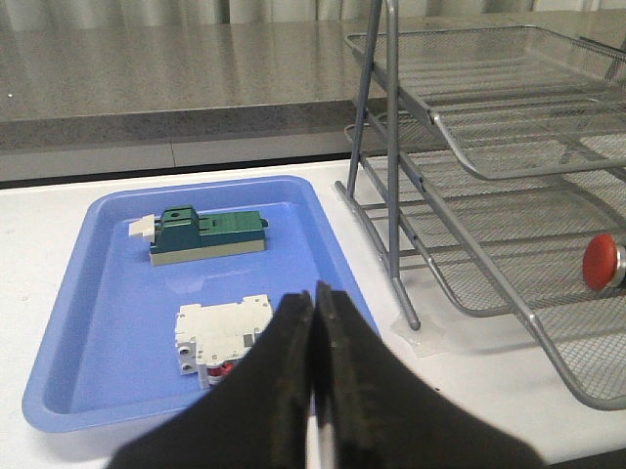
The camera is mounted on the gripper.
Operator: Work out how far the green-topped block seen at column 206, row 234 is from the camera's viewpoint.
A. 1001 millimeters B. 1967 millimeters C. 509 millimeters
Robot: C
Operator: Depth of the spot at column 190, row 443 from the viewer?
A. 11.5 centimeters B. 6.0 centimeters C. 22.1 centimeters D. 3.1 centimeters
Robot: B
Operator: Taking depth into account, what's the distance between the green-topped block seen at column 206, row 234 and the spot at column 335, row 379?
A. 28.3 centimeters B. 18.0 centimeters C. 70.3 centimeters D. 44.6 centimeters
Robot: D
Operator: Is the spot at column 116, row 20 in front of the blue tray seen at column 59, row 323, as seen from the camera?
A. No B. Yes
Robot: A
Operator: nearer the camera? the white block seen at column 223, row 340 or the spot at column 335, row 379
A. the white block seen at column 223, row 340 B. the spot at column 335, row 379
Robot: B
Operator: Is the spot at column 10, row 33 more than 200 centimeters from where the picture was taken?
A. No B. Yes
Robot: A
